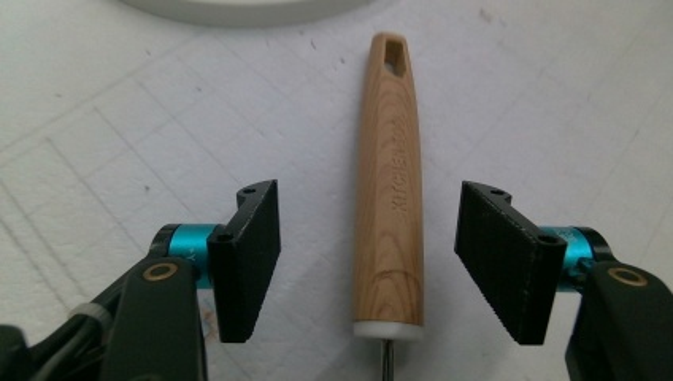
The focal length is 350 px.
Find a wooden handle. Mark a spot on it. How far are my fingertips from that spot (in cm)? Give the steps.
Where the fingertips would meet: pixel (366, 213), depth ≈ 11.4 cm
Wooden handle: pixel (389, 224), depth ≈ 10.5 cm
Forward = object depth − fingertip depth = 10.5 − 11.4 = -0.9 cm
Right of the fingertips ≈ 0.6 cm
Down from the fingertips ≈ 0.3 cm
Straight-line distance = √(forward² + right² + down²) = √((-0.9)² + 0.6² + 0.3²) = 1.1 cm
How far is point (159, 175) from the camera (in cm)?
12.7
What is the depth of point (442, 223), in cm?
12.8
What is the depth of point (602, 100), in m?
0.160
